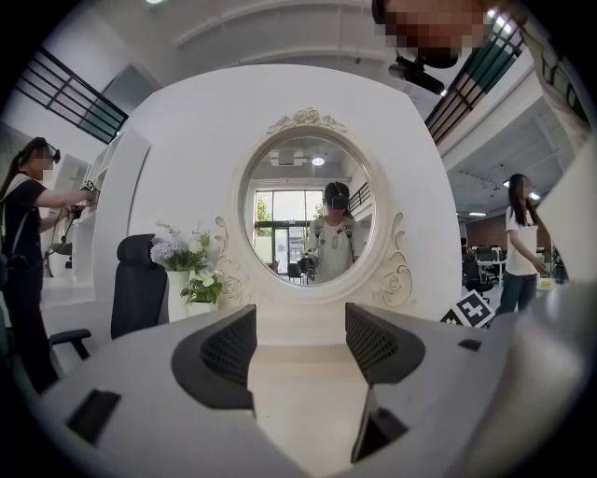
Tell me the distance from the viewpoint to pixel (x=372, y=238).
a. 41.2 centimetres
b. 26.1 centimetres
a
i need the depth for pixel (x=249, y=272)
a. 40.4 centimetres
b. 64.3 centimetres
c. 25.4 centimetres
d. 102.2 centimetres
a
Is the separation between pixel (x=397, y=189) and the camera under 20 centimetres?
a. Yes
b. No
b
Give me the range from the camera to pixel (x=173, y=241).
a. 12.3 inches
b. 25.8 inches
a
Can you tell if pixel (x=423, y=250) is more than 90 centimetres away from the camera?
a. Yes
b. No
b
